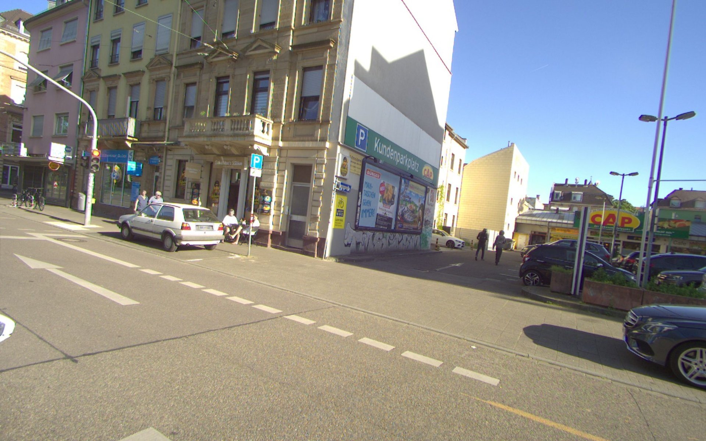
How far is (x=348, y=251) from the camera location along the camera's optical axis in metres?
14.6

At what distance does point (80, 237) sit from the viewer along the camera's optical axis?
11979 mm

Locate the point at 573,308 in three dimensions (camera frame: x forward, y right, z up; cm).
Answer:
(934, 564, -192)

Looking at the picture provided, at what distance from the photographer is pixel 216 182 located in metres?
17.3

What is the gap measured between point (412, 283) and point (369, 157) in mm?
6173

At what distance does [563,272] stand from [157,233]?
12178 millimetres

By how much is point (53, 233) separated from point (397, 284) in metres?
11.5

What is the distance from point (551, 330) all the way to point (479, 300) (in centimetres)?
209

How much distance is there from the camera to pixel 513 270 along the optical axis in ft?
55.9

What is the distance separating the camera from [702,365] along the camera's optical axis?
5.06 meters

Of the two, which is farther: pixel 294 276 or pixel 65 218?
pixel 65 218

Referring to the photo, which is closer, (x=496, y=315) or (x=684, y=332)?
(x=684, y=332)

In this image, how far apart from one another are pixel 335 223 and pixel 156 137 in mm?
11795

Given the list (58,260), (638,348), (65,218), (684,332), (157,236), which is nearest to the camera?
(684,332)

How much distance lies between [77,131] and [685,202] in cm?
10430

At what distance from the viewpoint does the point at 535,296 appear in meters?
9.93

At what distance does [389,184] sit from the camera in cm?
1705

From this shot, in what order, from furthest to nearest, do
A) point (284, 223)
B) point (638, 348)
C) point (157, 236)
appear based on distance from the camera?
point (284, 223), point (157, 236), point (638, 348)

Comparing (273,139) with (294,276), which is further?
(273,139)

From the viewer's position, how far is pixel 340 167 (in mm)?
13292

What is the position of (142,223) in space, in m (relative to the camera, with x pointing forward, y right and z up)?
(11.73, -6.87, 0.21)

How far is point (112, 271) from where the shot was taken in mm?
7529

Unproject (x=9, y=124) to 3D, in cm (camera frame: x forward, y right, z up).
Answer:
(3760, -3583, 1057)
